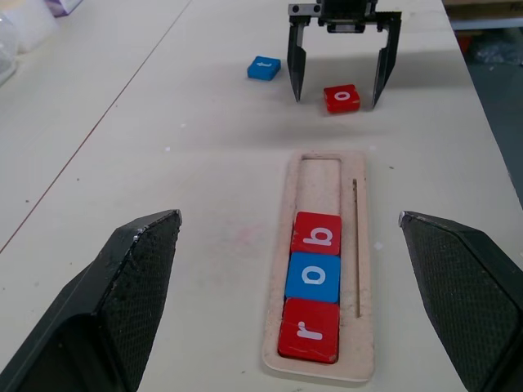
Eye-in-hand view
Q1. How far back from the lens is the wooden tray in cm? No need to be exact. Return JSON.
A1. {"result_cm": 24}

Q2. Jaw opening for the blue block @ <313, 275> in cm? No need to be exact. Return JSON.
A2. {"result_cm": 3}

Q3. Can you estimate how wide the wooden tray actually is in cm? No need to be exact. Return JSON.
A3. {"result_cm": 6}

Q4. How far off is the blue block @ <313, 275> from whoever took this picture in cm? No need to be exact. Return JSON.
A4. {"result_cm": 19}

